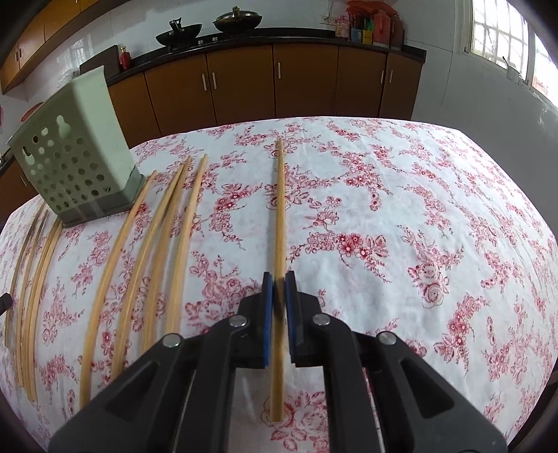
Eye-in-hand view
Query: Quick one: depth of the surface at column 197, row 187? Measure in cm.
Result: 18.3cm or so.
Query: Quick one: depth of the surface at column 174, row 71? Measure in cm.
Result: 84.6cm or so.
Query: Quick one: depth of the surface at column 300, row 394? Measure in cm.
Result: 8.5cm or so.
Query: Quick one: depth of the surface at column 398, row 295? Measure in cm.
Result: 11.8cm or so.
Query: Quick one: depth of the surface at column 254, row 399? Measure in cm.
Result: 8.4cm or so.
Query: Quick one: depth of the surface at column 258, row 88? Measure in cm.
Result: 106.5cm or so.
